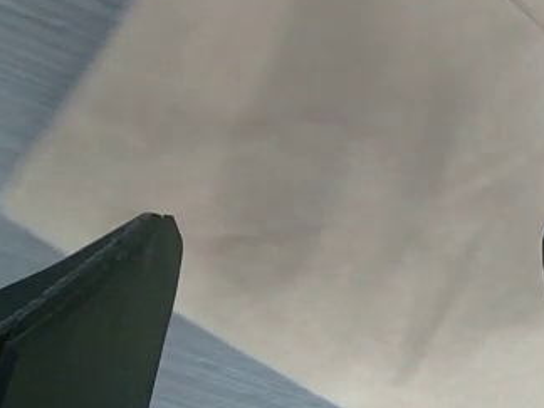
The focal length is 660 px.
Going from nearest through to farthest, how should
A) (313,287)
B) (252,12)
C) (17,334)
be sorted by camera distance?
1. (17,334)
2. (252,12)
3. (313,287)

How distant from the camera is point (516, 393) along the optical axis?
0.21 m

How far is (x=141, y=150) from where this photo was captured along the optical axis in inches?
7.52

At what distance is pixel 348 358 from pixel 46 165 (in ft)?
0.34

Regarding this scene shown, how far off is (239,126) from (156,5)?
39 mm

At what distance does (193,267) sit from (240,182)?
1.16 inches

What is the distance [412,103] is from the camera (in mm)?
184

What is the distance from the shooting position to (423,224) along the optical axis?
194 mm

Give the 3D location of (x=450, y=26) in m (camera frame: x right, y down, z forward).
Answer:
(0.050, -0.050, 0.177)

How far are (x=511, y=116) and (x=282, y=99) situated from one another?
67 mm

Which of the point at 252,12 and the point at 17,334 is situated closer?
the point at 17,334

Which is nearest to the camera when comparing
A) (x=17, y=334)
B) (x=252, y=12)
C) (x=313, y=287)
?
(x=17, y=334)

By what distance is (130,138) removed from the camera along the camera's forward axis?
19.0cm

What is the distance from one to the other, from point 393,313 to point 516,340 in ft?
0.14

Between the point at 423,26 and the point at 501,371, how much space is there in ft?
0.37

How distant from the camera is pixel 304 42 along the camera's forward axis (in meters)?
0.18

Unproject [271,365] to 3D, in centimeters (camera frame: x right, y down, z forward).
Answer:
(0.0, 4.9, 20.9)

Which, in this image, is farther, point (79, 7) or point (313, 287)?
point (313, 287)

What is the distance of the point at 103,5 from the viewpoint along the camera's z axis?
0.18 meters

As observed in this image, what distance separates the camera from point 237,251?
19.9 cm

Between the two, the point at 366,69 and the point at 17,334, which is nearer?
the point at 17,334

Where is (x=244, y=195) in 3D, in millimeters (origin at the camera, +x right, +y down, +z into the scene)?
(-8, -3, 194)

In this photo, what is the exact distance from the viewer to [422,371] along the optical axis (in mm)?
208
